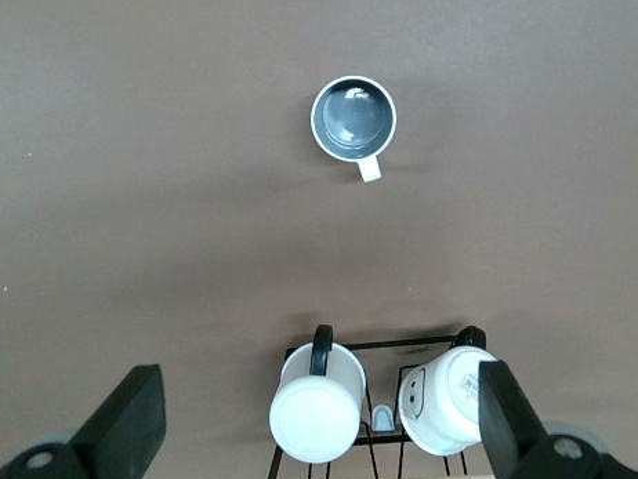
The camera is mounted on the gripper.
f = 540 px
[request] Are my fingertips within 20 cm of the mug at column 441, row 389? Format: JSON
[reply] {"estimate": false}
